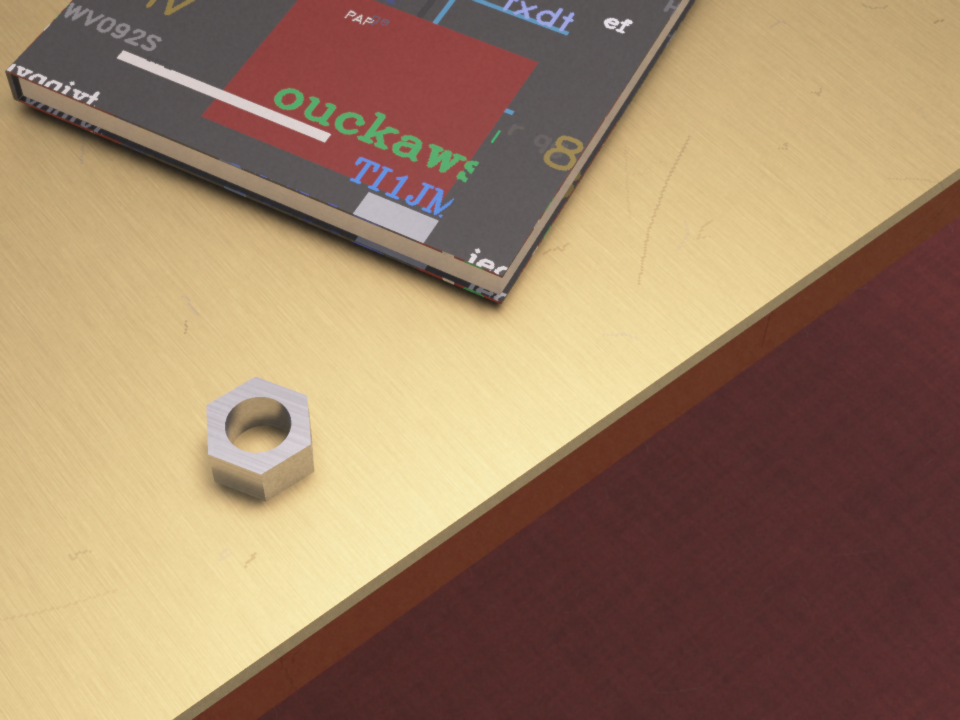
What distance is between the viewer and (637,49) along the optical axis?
0.502m

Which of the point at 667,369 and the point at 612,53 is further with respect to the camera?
the point at 612,53

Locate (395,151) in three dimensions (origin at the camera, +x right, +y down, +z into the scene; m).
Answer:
(-0.024, -0.059, 0.478)

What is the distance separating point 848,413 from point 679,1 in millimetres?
729

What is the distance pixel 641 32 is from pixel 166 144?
14.4 centimetres

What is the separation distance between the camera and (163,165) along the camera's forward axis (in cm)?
49.5

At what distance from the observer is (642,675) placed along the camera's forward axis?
1.083 meters

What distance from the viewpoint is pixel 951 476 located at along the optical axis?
1.170m

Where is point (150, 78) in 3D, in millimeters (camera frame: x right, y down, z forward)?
(-96, -82, 493)

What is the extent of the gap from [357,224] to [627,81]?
92mm

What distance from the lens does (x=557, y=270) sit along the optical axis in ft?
1.554

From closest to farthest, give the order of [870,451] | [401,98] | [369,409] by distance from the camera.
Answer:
1. [369,409]
2. [401,98]
3. [870,451]

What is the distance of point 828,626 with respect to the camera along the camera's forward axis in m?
1.104

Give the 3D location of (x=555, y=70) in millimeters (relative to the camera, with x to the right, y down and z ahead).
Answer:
(22, -85, 496)

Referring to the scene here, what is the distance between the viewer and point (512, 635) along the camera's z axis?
1.098 metres

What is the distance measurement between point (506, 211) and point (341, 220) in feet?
0.154

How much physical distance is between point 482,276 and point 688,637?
0.682 metres

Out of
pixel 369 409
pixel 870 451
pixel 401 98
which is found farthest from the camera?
pixel 870 451

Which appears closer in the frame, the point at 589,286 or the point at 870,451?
the point at 589,286

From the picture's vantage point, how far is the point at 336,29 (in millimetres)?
505

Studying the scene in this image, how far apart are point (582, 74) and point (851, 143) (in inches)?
3.26

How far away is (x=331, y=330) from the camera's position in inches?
18.15
